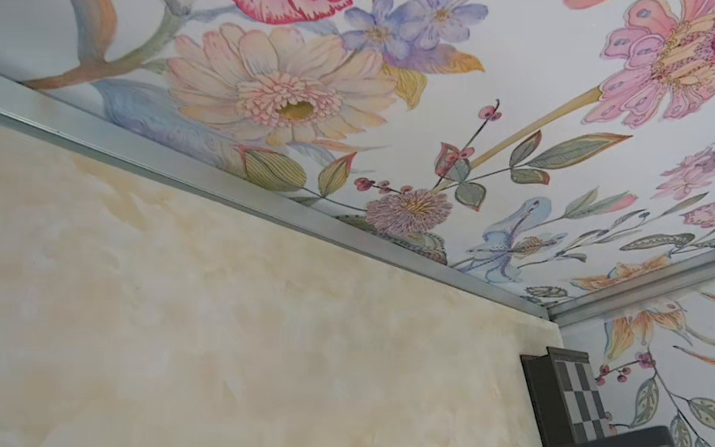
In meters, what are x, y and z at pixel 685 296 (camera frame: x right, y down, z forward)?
(0.489, 0.103, 0.743)

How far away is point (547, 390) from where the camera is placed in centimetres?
61.1

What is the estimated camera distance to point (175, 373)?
282 mm

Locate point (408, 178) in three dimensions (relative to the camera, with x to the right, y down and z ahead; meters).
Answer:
(0.044, -0.034, 0.439)

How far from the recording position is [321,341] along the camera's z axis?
376mm

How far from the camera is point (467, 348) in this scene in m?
0.541

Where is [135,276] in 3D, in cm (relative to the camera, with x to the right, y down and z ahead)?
(-11.8, 2.7, 28.7)

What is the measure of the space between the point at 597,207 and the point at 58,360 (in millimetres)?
494

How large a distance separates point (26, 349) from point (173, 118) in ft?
0.514

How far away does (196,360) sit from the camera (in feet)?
0.967

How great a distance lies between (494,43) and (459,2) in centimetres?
4.1

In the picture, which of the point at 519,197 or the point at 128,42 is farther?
the point at 519,197

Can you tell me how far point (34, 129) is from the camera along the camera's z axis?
0.286 m

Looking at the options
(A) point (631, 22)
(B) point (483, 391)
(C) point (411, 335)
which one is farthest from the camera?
(B) point (483, 391)

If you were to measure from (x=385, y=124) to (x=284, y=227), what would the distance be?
0.111 metres

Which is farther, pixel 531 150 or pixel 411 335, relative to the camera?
pixel 411 335

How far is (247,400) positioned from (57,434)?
103mm

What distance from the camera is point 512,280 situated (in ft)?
2.316

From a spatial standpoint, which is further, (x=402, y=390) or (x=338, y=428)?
(x=402, y=390)

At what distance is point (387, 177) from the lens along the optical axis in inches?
17.11

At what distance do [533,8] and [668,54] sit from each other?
121 millimetres

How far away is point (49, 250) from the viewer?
25.9 cm

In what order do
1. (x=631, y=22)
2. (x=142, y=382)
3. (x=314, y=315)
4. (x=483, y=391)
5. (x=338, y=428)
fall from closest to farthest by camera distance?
(x=142, y=382) → (x=631, y=22) → (x=338, y=428) → (x=314, y=315) → (x=483, y=391)
